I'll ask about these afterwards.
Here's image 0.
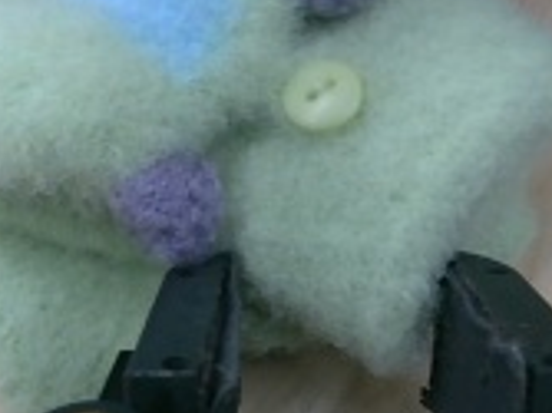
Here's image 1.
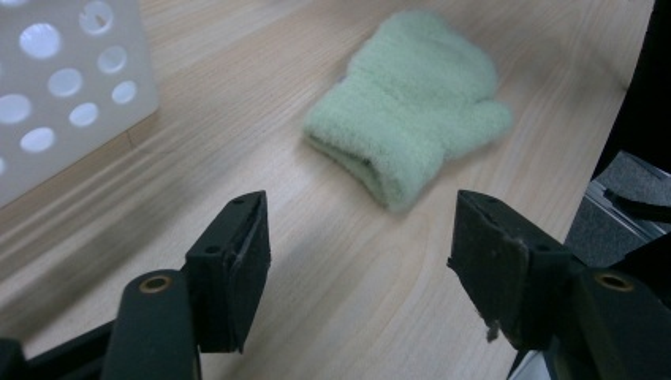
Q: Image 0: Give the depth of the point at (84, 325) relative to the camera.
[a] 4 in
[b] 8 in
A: a
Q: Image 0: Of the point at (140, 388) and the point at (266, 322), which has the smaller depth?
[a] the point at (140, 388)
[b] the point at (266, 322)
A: a
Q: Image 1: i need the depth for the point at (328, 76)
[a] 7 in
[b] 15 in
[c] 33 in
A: a
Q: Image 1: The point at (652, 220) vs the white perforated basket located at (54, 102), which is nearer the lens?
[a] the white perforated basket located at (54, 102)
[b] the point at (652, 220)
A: a
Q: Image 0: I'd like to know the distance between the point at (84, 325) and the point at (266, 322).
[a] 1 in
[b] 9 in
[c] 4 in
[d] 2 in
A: a
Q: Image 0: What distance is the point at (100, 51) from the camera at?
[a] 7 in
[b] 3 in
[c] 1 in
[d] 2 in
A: b
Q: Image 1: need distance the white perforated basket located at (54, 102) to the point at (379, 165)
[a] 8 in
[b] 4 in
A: b
